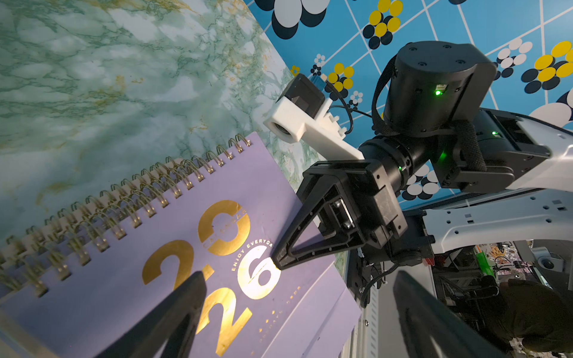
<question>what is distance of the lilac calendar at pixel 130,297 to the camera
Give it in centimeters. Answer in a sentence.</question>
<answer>From where the picture was taken, the lilac calendar at pixel 130,297 is about 11.9 cm away.</answer>
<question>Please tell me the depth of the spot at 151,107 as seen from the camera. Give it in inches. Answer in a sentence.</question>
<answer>Along the camera's viewing axis, the spot at 151,107 is 9.0 in out.</answer>
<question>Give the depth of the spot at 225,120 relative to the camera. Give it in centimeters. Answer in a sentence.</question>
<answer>The camera sees the spot at 225,120 at a depth of 30.8 cm.</answer>
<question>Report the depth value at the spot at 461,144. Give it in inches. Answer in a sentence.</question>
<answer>The depth of the spot at 461,144 is 7.1 in.</answer>
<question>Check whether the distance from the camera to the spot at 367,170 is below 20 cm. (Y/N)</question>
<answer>Y</answer>
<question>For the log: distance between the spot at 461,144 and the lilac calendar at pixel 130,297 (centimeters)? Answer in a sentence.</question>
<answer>The direct distance between the spot at 461,144 and the lilac calendar at pixel 130,297 works out to 27.1 cm.</answer>
